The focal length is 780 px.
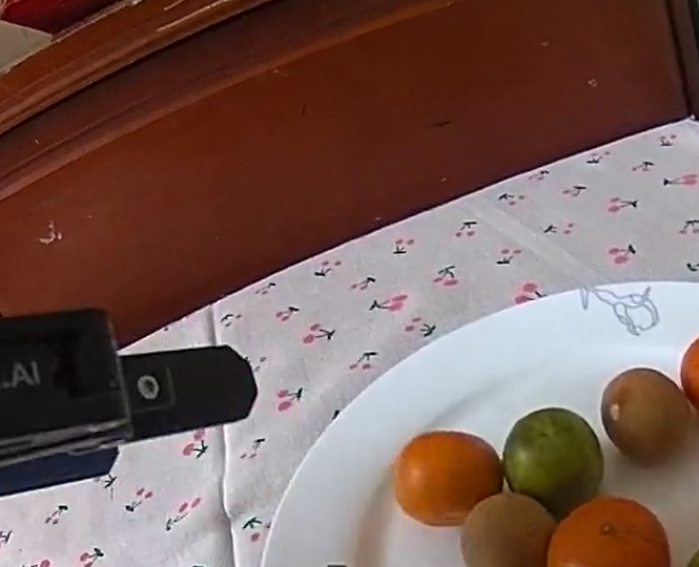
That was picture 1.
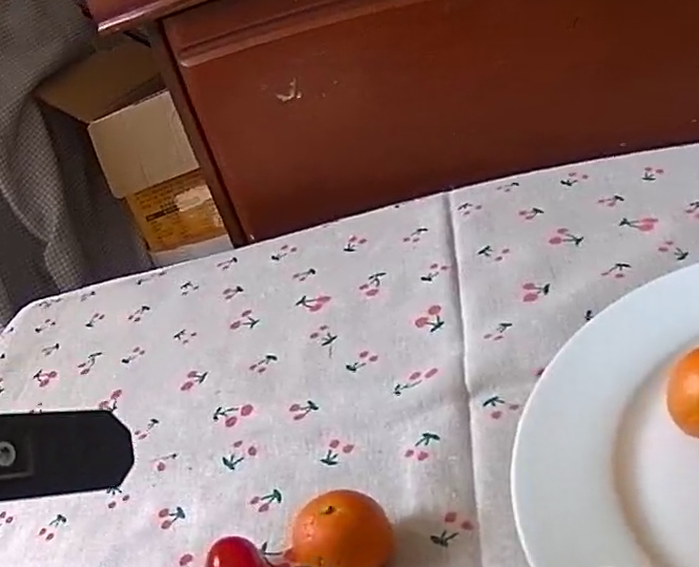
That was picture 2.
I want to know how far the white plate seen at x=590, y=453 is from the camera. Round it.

22 cm

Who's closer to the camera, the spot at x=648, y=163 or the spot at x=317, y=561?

the spot at x=317, y=561

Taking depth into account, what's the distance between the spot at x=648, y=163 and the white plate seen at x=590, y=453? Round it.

22 cm

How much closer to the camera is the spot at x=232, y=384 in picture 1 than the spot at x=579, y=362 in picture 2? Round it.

9 cm

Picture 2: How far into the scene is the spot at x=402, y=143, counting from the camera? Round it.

44 cm

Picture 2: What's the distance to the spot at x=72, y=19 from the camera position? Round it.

70 cm

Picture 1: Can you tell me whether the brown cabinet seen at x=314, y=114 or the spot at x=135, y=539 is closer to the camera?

the spot at x=135, y=539

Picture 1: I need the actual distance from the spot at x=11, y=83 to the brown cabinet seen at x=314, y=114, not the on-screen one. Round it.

16 cm

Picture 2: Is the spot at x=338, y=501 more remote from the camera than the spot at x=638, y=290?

no

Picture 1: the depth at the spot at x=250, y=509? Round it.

28 cm

